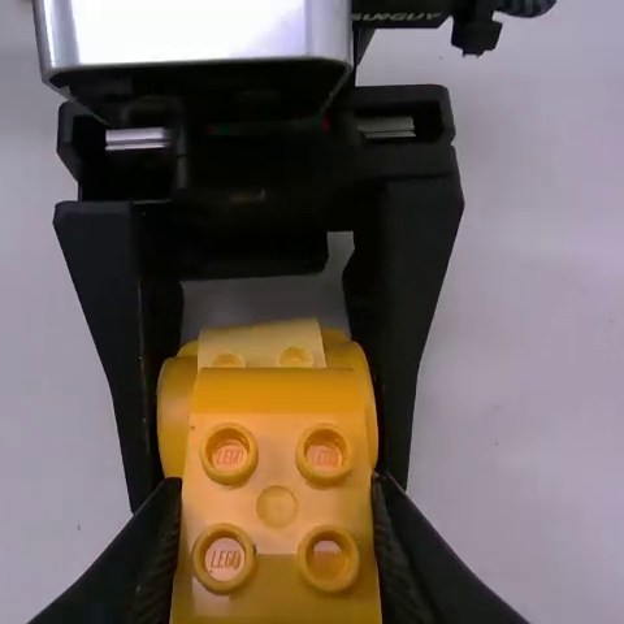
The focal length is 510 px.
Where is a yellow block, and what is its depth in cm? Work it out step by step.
Location: (268, 419)
Edge pixels: (180, 475), (370, 471)
Apparent size = √((370 − 180)² + (475 − 471)²) = 190 px
Real size ≈ 3.3 cm
Distance from the camera = focal length × real size / apparent size = 510 × 3.3 / 190 = 8.9 cm
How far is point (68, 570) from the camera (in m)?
0.137
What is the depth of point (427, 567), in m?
0.061
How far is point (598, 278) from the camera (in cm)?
18.5
